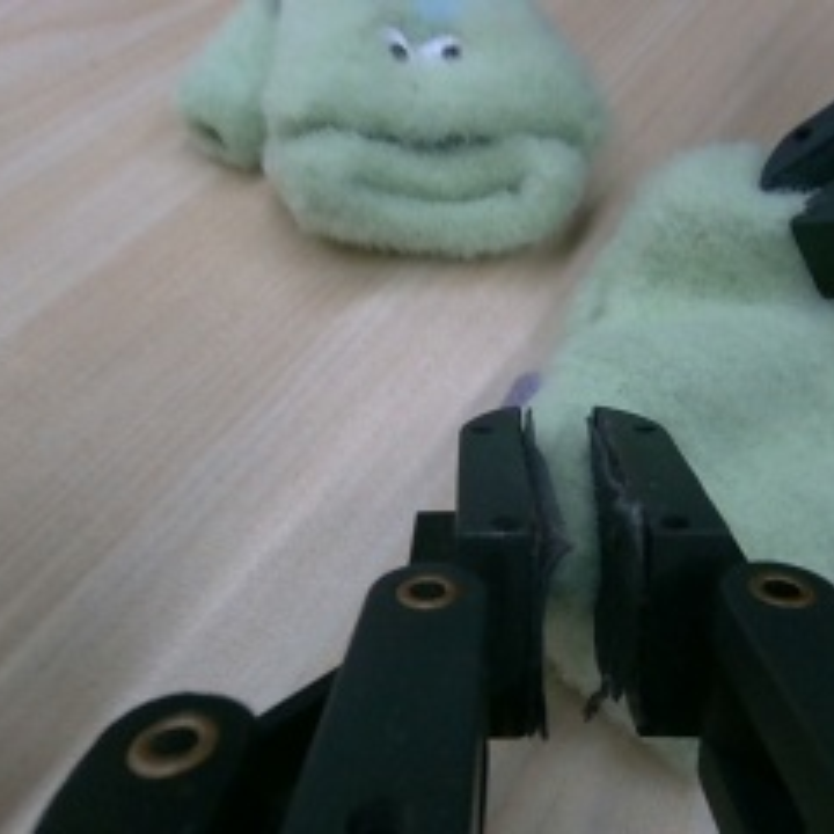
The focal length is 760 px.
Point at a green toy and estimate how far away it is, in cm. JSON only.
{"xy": [411, 109], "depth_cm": 14.4}
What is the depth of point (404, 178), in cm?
14.5
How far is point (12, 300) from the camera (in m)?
0.138
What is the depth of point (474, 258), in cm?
15.9
